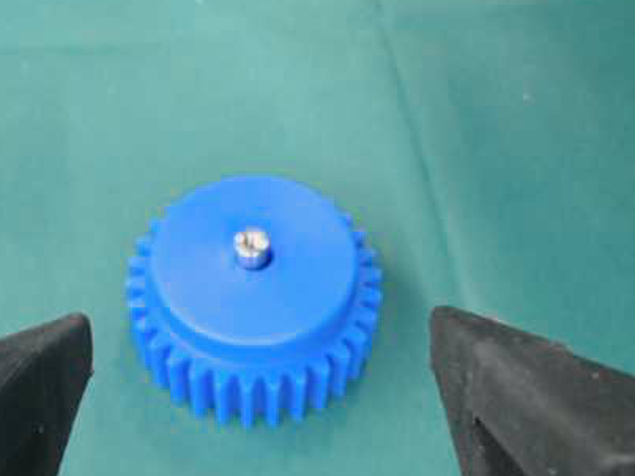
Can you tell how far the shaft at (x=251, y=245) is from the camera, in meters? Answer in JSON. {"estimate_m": 0.349}
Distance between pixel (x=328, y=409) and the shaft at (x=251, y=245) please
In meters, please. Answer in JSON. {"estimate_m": 0.066}
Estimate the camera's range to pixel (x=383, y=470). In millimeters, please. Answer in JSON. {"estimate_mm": 351}
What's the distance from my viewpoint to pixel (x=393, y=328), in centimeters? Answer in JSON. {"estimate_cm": 38.4}
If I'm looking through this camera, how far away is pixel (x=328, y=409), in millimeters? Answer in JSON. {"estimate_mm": 364}
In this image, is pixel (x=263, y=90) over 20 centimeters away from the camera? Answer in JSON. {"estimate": true}
